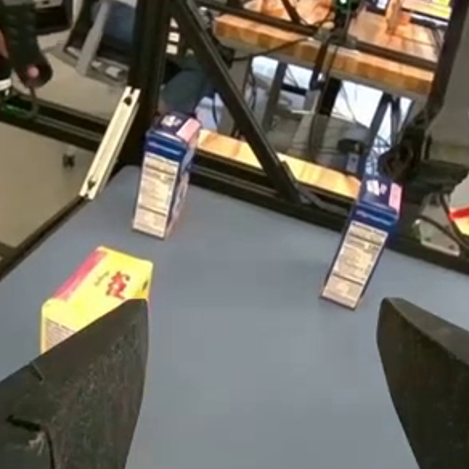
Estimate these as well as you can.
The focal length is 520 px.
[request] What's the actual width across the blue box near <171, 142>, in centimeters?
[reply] About 4.8 cm.
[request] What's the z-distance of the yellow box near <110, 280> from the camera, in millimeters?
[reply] Approximately 318 mm.
